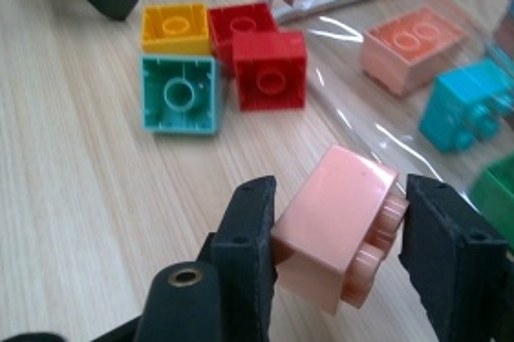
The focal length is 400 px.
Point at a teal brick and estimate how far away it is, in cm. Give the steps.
Pixel: (180, 94)
Endpoints: (143, 95), (220, 95)
Size in the image = 220 - 143 = 77 px
Physical size ≈ 3.2 cm
Depth = focal length × physical size / size in the image = 400 × 3.2 / 77 = 16.6 cm
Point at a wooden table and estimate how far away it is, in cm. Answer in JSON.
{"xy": [32, 187], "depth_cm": 16.3}
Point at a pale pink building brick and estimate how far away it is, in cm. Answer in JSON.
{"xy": [335, 225], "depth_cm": 8.0}
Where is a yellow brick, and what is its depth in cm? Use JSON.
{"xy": [176, 28], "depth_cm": 20.0}
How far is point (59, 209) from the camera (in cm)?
15.7
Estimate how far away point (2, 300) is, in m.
0.136
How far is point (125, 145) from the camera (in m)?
0.178
